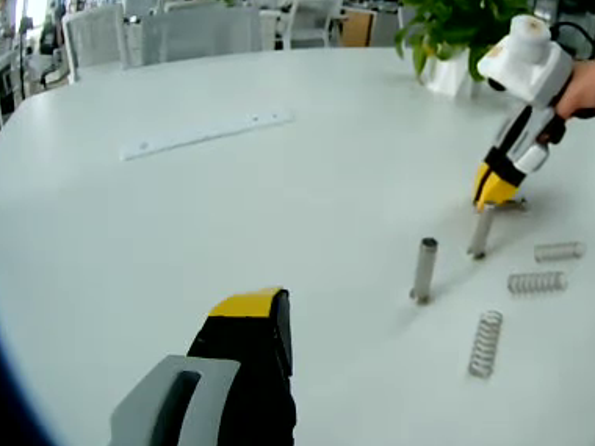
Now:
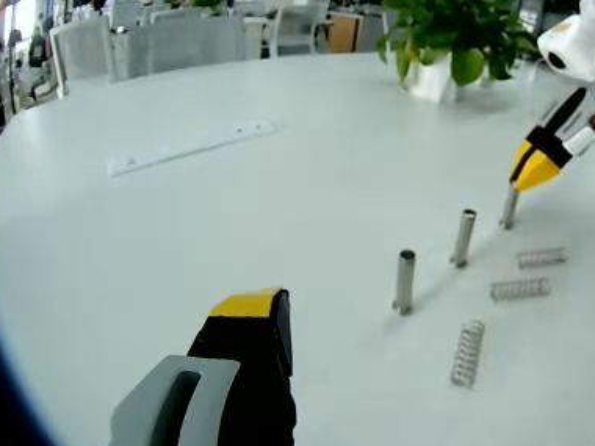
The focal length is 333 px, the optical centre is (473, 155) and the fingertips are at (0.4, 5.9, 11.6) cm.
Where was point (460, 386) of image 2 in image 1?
[477, 377]
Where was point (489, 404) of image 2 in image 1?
[503, 396]
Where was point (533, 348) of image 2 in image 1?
[548, 340]
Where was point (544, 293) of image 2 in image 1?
[560, 287]
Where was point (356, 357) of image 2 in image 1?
[371, 347]
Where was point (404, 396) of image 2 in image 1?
[420, 387]
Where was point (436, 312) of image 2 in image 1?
[453, 302]
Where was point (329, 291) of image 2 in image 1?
[341, 284]
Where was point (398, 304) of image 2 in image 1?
[416, 293]
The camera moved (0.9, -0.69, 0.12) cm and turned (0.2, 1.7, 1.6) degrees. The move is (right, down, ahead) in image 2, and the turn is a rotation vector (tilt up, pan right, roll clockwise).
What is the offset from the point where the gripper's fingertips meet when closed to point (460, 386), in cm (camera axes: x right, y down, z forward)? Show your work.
Same point in image 1: (477, 377)
Lens distortion: too large to triangulate
Estimated depth ≈ 18.1 cm
Right of the camera ≈ -0.9 cm
Down from the camera ≈ 15.3 cm
From the fingertips = (right, down, depth) − fingertips = (-0.9, 15.3, 18.1) − (0.4, 5.9, 11.6) = (-1.3, 9.4, 6.5) cm
Between the fingers? no
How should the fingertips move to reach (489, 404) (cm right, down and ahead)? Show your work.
Same point in image 1: (503, 396)
Lens distortion: too large to triangulate
Estimated depth ≈ 17.1 cm
Right of the camera ≈ 1.0 cm
Down from the camera ≈ 16.1 cm
From the fingertips = (right, down, depth) − fingertips = (1.0, 16.1, 17.1) − (0.4, 5.9, 11.6) = (0.6, 10.2, 5.5) cm
Between the fingers? no
